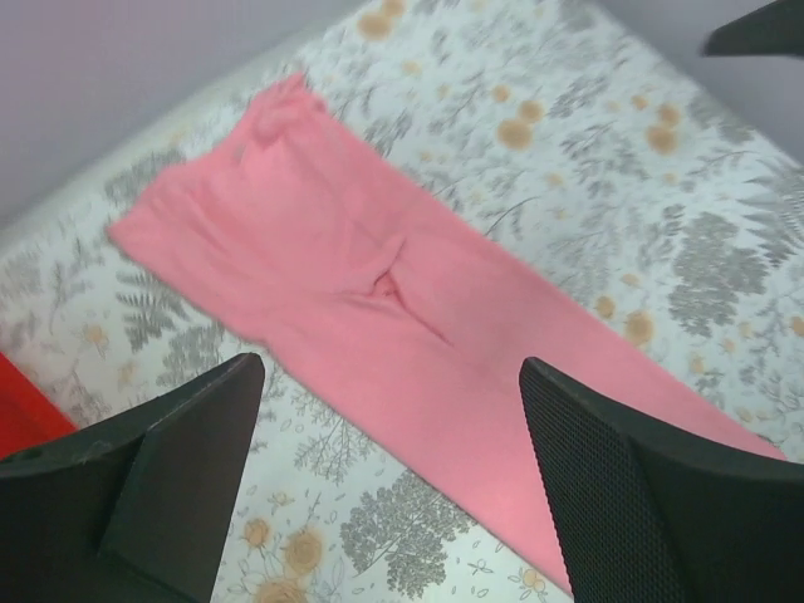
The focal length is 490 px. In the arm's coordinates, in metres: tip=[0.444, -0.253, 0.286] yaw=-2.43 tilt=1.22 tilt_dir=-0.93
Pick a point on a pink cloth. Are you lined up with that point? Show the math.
Pink cloth: pixel (406, 319)
Where the gripper would land if it went straight down: (330, 437)
Gap right in the picture ≈ 0.063 m
Gap up in the picture ≈ 0.104 m
Picture right, in the arm's axes = (cos(yaw), sin(yaw)) = (cos(-2.43), sin(-2.43)) = (-0.757, -0.653)
Picture up, in the arm's axes = (-sin(yaw), cos(yaw)) = (0.653, -0.757)
Move = gap right × picture right + gap up × picture up = 0.063 × (-0.757, -0.653) + 0.104 × (0.653, -0.757) = (0.020, -0.120) m
Target = tip + move = (0.444, -0.253) + (0.020, -0.120) = (0.464, -0.373) m
Distance to move = √(0.020² + (-0.120)²) = 0.122 m
Lined up (within 0.02 m)? 0.122 ≥ 0.02, so no
